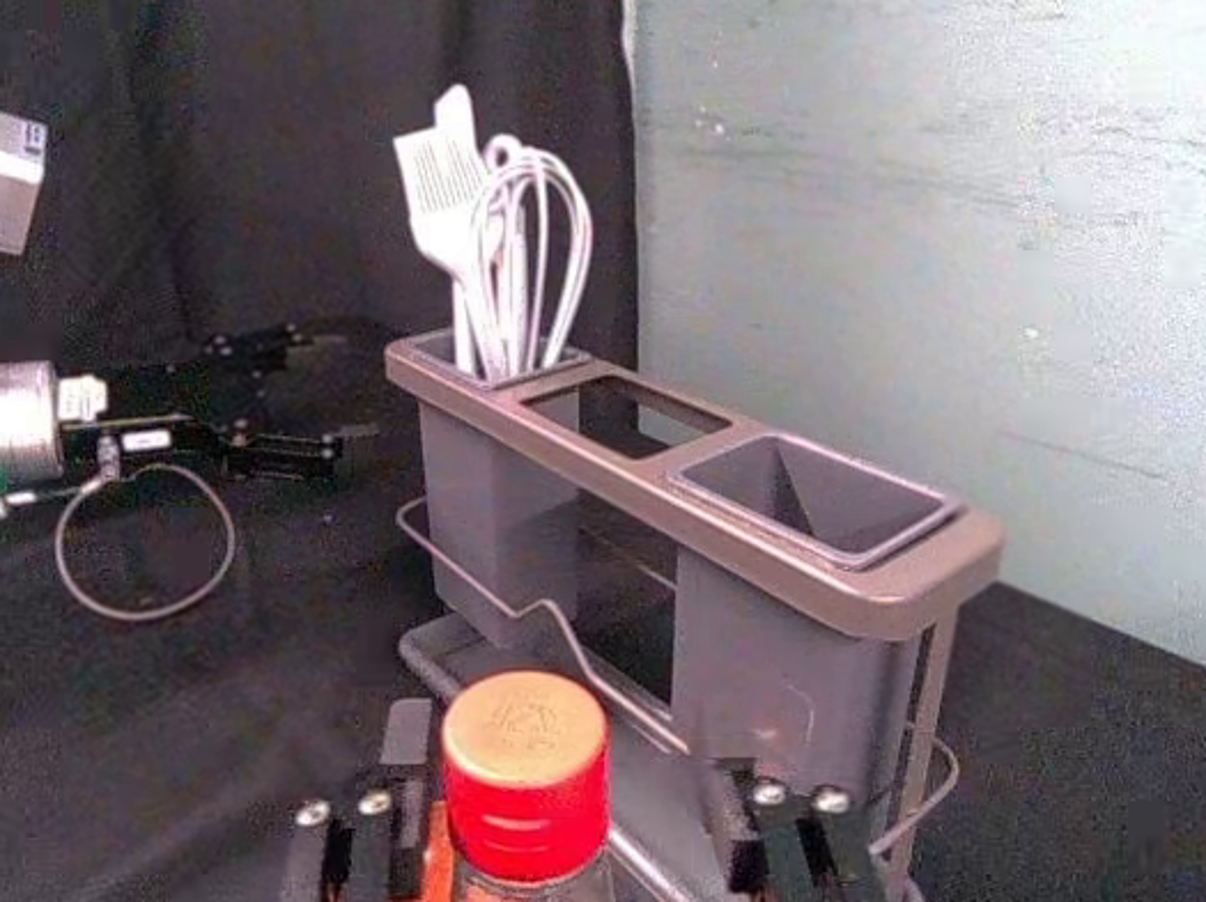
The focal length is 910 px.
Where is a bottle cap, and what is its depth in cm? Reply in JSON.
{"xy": [527, 770], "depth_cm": 14.8}
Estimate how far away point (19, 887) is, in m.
0.330
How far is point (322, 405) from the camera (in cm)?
76.2
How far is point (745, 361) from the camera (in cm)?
94.9
